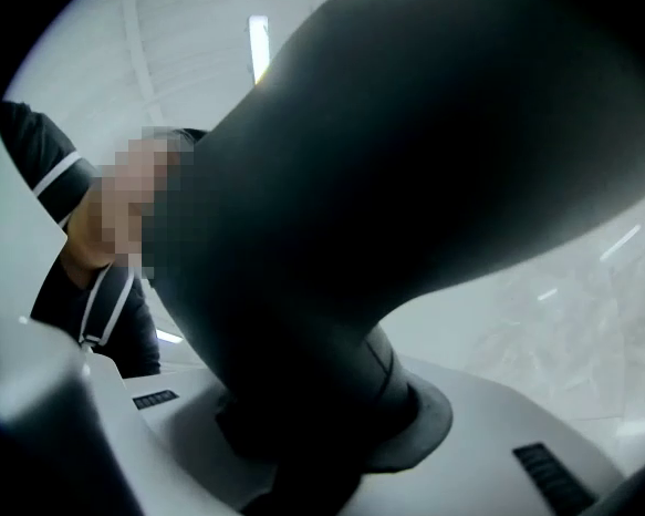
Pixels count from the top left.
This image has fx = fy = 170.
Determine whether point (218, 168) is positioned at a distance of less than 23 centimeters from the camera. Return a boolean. True
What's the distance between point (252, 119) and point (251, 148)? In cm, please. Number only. 2.9
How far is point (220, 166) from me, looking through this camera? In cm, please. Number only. 9.7
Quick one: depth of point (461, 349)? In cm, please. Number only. 60.3
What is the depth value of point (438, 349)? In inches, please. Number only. 24.5
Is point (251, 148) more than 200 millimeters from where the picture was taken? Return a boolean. False
